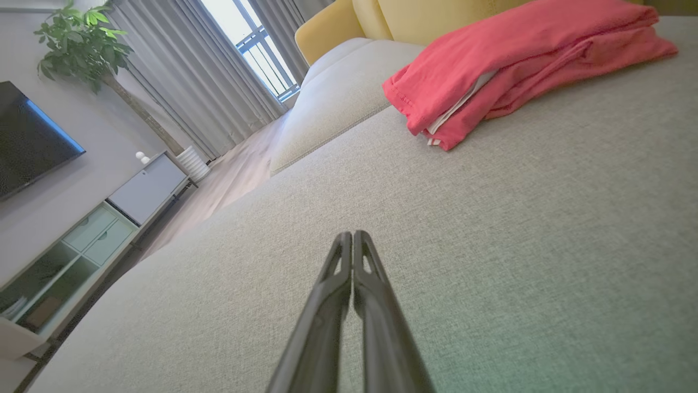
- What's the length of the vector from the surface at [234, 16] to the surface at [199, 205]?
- About 2.47 m
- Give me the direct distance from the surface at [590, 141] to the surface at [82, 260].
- About 2.54 m
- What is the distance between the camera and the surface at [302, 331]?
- About 0.06 m
